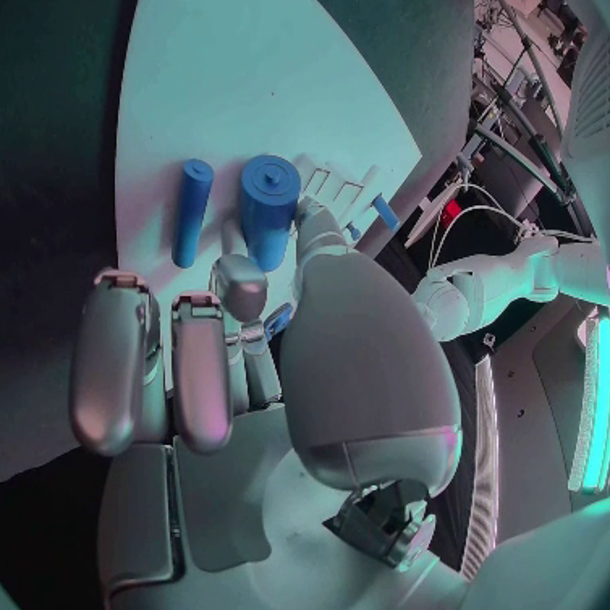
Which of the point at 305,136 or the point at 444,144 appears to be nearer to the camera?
the point at 305,136

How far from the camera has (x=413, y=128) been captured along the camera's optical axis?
0.696ft

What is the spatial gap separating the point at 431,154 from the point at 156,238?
1.463 feet

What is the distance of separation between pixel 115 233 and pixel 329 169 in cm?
13.7

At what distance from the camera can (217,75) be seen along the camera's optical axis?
61mm

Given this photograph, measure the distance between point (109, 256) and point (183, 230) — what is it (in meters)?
0.045

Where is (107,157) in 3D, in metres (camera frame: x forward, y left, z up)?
(0.055, 0.077, 0.045)

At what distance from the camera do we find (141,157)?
0.209ft

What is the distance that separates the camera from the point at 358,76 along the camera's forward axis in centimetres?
10.6

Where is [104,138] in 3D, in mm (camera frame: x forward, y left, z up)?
(49, 74, 49)

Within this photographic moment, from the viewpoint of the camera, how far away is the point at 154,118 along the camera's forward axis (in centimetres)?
5.7

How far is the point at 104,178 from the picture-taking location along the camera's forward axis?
0.059m

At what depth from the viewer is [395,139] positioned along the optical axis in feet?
0.656

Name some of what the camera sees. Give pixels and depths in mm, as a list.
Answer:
- thick blue cylinder (272, 206): 107 mm
- board (225, 41): 53 mm
- thinner blue cylinder (191, 209): 87 mm

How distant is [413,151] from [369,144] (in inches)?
5.55

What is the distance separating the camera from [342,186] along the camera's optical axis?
0.520ft

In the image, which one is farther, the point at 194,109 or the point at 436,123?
the point at 436,123
